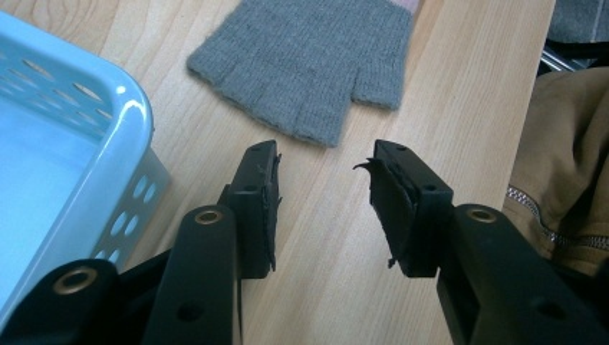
The point at x=530, y=26 and the point at x=389, y=69: which of them is farther from the lens? Reply in plain English.
Answer: It's the point at x=530, y=26.
the depth at the point at x=331, y=42? Reply in plain English.
Answer: About 192 mm from the camera.
What distance is there between the point at x=326, y=163 and the point at x=389, y=69? Reply in plain English.
Answer: Roughly 75 mm in a straight line.
Give me the depth of the point at x=369, y=111. Reply in plain English.
Answer: The depth is 186 mm.
Depth estimate for the point at x=343, y=167, please. Reply in plain English.
Answer: About 174 mm.
